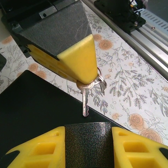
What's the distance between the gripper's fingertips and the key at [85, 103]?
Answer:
0.022 meters.
